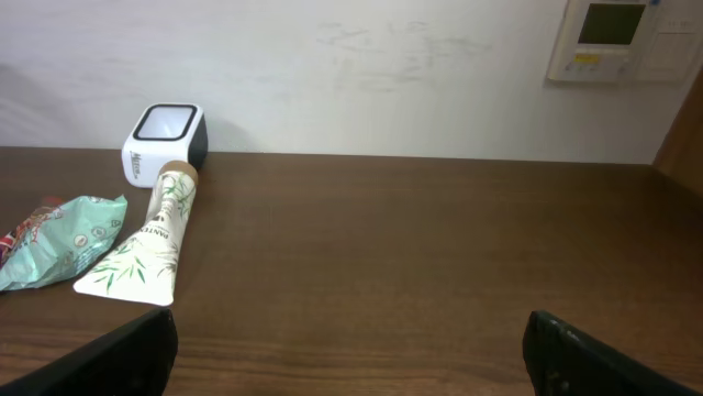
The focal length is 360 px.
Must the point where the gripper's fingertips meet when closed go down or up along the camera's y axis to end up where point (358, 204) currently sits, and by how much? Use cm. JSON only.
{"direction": "up", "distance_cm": 2.5}

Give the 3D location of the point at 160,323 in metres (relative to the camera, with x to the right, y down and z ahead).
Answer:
(-0.046, 0.031, 0.087)

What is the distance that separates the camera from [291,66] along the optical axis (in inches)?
22.03

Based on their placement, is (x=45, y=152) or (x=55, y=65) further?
(x=45, y=152)

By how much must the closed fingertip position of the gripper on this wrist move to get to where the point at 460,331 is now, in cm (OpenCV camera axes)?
(9.7, 8.1, 21.0)

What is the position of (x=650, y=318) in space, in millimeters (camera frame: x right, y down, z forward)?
(279, 112, 326)

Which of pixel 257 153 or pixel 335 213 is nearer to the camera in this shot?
pixel 335 213

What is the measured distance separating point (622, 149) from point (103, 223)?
0.792 meters

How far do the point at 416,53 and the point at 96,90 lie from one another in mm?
521

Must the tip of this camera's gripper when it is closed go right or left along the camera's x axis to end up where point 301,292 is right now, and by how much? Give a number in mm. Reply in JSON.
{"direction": "left", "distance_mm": 44}

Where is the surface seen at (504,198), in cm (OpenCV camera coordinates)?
(22.7, 0.3, 51.5)

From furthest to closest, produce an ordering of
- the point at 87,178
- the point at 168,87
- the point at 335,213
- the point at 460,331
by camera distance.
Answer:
the point at 168,87 → the point at 87,178 → the point at 335,213 → the point at 460,331

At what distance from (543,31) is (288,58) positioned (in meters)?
0.390

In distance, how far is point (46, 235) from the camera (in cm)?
31.0

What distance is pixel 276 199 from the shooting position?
1.605 ft

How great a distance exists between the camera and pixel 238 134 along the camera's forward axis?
61.5cm

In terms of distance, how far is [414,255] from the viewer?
1.289 ft

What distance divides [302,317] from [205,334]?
0.080 m

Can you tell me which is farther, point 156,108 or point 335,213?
point 156,108

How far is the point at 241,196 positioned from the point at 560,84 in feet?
1.741

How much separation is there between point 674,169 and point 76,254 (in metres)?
0.867

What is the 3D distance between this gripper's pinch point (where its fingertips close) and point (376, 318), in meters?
0.232

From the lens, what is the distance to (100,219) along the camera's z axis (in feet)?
1.175

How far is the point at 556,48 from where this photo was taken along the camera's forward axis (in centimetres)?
54.2

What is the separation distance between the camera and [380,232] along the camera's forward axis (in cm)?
42.9

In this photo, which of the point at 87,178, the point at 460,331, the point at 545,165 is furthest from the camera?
the point at 545,165

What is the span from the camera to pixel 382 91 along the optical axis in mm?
579
